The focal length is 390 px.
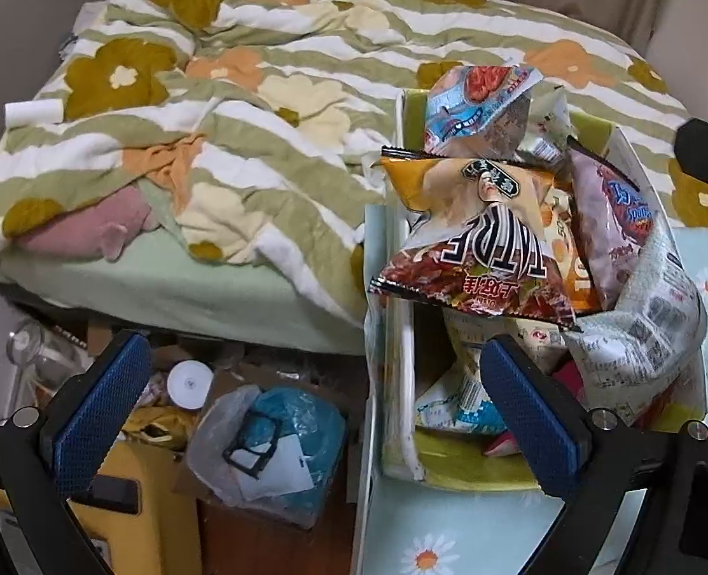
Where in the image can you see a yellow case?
(142, 521)

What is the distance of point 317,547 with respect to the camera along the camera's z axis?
0.888 meters

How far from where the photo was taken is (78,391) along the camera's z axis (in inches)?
2.92

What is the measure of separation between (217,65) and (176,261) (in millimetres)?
513

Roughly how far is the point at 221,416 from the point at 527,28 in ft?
4.186

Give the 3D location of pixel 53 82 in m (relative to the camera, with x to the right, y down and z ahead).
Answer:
(-0.677, -0.438, 0.594)

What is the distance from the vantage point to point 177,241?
620 millimetres

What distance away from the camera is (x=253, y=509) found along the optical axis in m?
0.716

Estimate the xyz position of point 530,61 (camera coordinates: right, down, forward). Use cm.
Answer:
(49.0, -57.5, 83.8)

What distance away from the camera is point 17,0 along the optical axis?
490 millimetres

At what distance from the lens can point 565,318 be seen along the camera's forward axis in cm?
19.0

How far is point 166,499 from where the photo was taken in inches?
26.96

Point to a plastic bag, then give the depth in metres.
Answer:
(269, 444), 0.763 metres

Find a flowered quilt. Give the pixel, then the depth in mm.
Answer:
(256, 88), 721 mm

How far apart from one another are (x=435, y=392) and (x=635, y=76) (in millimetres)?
1234

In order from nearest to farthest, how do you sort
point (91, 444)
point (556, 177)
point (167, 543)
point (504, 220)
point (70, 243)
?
point (91, 444)
point (504, 220)
point (556, 177)
point (70, 243)
point (167, 543)

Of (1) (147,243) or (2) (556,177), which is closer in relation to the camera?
(2) (556,177)

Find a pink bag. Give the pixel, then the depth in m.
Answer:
(612, 222), 0.240 m

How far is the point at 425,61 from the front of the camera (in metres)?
0.811

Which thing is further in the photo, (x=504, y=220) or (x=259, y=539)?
(x=259, y=539)

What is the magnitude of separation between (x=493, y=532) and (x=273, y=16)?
1.070 m
